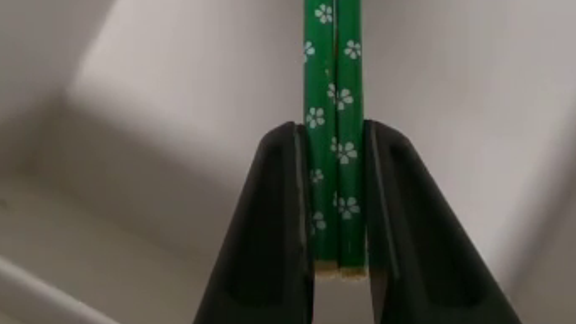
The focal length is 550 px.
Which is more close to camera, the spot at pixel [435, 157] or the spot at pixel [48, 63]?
It looks like the spot at pixel [48, 63] is nearer.
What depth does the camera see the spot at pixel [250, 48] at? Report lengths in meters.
0.364 m.
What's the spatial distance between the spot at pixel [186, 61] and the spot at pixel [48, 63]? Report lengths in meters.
Roughly 0.086 m.
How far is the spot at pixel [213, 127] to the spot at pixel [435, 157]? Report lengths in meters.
Roughly 0.154 m in a straight line.
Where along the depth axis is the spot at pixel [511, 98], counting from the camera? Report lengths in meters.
It's about 0.383 m away.
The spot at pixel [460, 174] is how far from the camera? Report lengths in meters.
The spot at pixel [460, 174] sits about 0.383 m away.
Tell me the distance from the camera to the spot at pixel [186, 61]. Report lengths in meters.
It's about 0.366 m away.
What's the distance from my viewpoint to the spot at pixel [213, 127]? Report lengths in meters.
Looks like 0.368 m.
